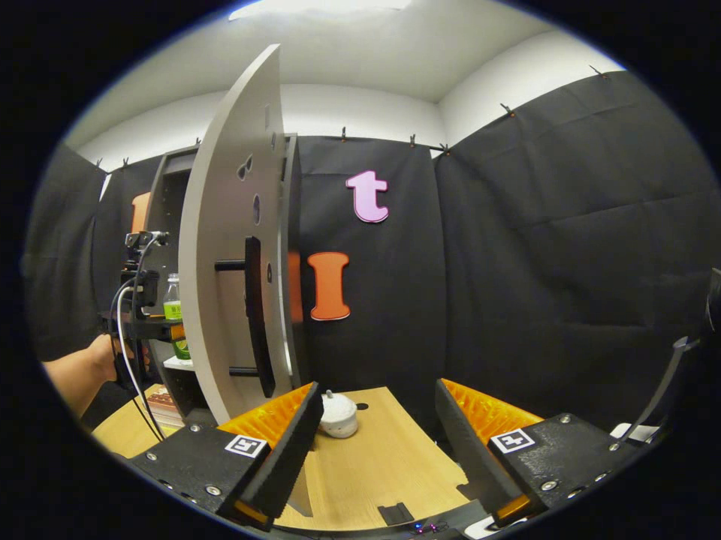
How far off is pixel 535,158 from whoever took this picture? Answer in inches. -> 25.6
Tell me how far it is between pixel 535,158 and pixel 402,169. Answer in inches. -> 25.9
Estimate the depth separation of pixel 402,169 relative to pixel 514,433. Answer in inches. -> 41.7
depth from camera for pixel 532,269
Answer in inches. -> 28.6
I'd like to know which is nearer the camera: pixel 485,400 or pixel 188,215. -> pixel 485,400
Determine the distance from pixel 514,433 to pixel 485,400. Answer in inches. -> 1.7
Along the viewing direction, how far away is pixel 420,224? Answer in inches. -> 43.6
